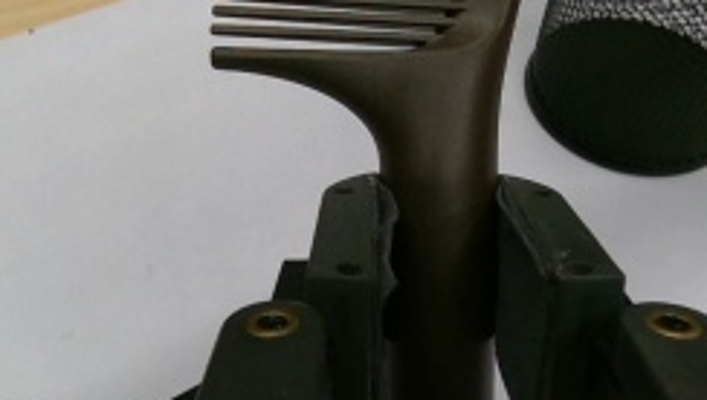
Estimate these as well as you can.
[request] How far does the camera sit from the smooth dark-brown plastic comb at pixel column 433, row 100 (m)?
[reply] Its depth is about 0.095 meters.
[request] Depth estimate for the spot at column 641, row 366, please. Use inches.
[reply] Close to 2.5 inches.
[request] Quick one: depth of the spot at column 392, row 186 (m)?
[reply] 0.098 meters, roughly.
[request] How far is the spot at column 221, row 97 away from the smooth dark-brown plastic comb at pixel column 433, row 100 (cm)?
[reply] I get 16.5 centimeters.
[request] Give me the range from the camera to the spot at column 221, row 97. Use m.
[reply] The spot at column 221, row 97 sits about 0.246 meters away.
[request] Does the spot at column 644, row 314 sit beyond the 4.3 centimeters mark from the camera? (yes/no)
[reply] Yes.
